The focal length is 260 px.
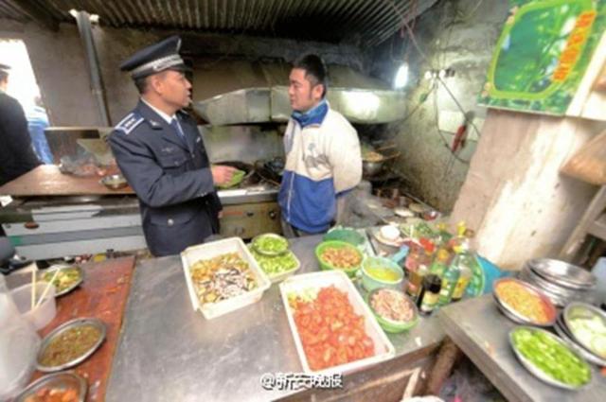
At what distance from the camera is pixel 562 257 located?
1.48m

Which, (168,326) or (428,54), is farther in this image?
(428,54)

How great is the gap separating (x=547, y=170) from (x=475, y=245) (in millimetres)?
583

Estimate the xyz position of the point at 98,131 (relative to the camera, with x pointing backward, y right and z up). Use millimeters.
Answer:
(-3471, -2759, 930)

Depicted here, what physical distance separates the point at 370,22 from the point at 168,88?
125 inches

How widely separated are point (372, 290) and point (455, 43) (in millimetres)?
3320

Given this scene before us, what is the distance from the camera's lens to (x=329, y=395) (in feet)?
3.97

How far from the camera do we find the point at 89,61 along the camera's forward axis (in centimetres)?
335

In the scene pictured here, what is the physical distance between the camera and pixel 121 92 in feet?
12.6

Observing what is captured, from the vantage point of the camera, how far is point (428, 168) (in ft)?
12.3

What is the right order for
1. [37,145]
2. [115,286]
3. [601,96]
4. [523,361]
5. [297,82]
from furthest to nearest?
[37,145]
[297,82]
[115,286]
[601,96]
[523,361]

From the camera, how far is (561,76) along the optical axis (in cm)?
120

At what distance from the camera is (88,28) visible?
3.16 m

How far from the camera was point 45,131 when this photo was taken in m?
3.39

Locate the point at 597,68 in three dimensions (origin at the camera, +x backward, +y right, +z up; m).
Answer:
(-1.13, 1.29, 0.58)

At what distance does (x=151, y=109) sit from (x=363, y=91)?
273 cm

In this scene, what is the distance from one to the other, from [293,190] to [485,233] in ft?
5.35

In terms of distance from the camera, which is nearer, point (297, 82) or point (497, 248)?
point (497, 248)

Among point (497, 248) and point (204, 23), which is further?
point (204, 23)

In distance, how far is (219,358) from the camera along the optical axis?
1.13 metres

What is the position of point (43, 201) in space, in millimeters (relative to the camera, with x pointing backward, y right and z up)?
(-2799, -2821, 0)

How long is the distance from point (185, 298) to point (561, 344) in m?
1.73

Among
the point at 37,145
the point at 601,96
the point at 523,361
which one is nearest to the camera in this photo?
the point at 523,361
